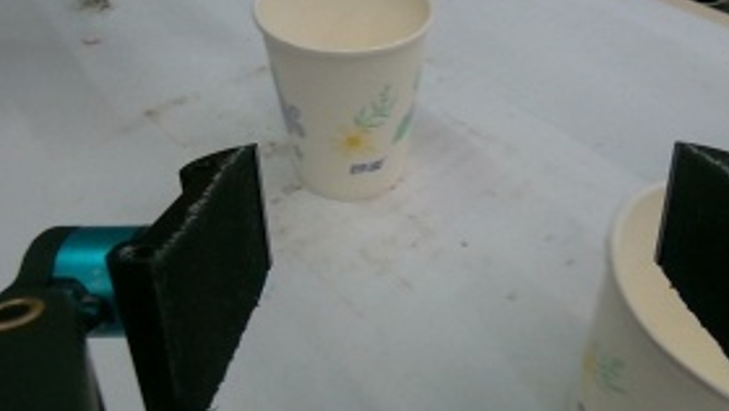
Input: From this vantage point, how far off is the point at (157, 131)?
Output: Around 29.5cm.
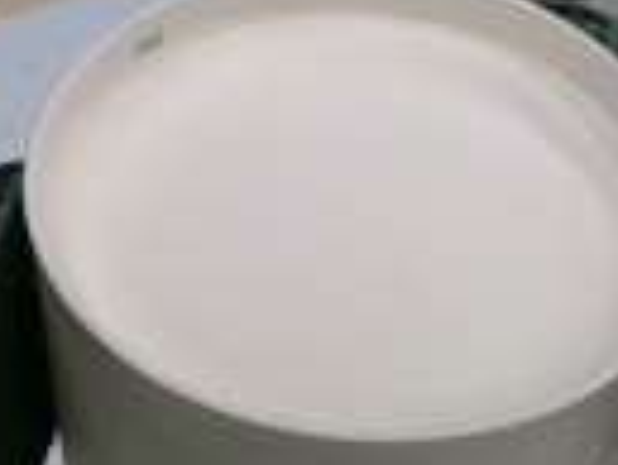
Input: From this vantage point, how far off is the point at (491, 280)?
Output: Around 8.9cm.
